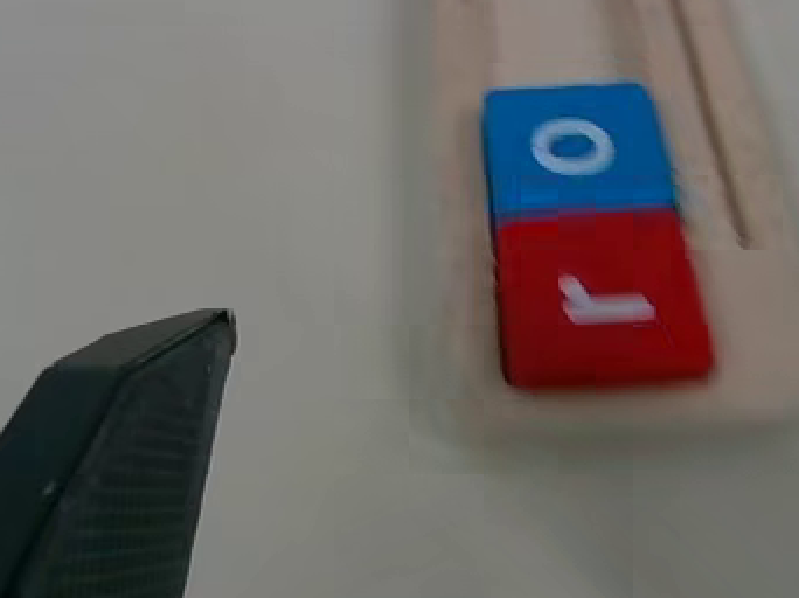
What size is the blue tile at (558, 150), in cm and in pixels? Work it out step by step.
Real size ≈ 3.0 cm
Edge pixels: (487, 157), (661, 141)
Apparent size = √((661 - 487)² + (157 - 141)²) = 175 px
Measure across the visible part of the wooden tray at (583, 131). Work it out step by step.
Real size ≈ 6.2 cm
Edge pixels: (438, 136), (763, 125)
Apparent size = √((763 - 438)² + (136 - 125)²) = 325 px
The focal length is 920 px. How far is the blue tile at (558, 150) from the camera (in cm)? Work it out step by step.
Depth = focal length × real size / apparent size = 920 × 3.0 / 175 = 15.8 cm
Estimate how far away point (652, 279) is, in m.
0.142
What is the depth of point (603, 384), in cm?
13.9
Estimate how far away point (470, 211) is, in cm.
16.2
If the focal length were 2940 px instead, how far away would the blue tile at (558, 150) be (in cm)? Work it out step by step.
Depth = focal length × real size / apparent size = 2940 × 3.0 / 175 = 50.4 cm
